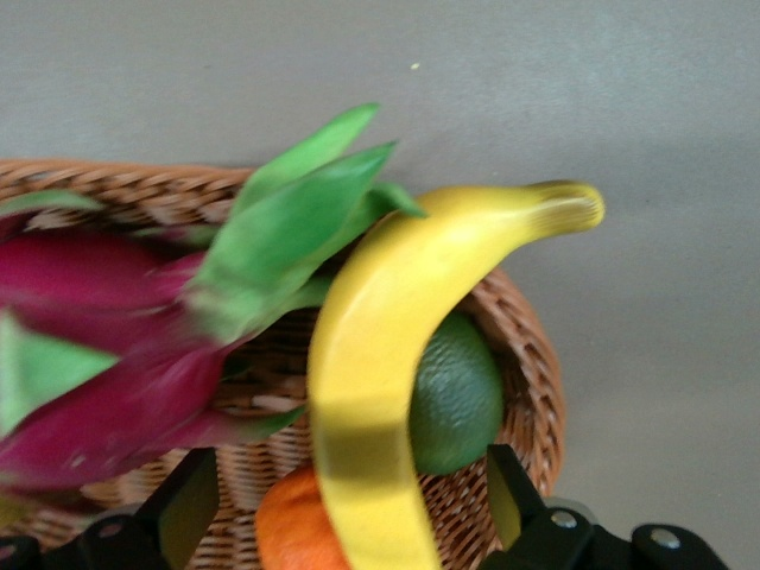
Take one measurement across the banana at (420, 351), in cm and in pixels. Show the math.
Real size ≈ 13.5 cm
Edge pixels: (336, 535), (496, 188)
Size in the image = √((496 − 336)² + (535 − 188)²) = 382 px
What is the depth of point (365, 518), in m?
0.164
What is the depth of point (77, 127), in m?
0.221
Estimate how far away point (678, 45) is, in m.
0.227
